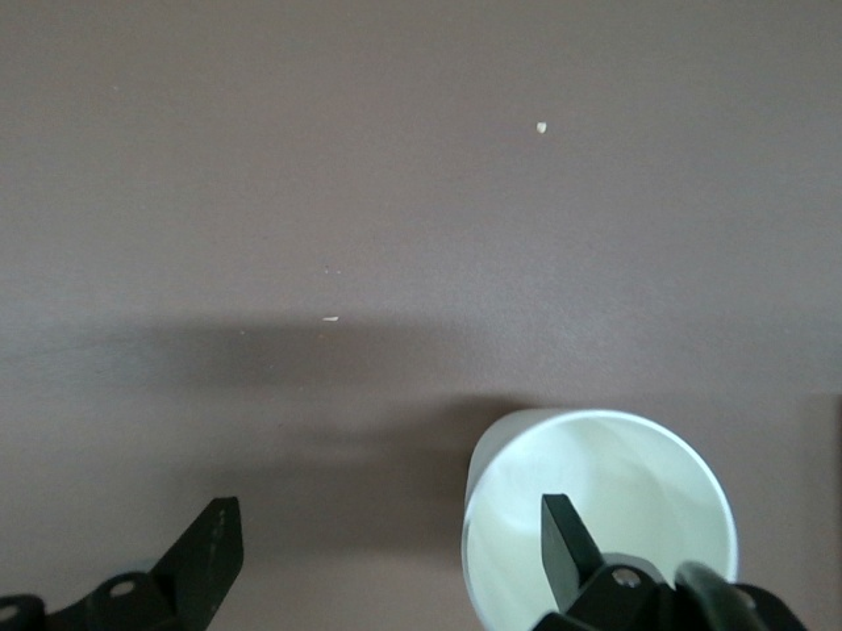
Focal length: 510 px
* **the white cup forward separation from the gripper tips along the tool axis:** 2.9 centimetres
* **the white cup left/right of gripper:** right
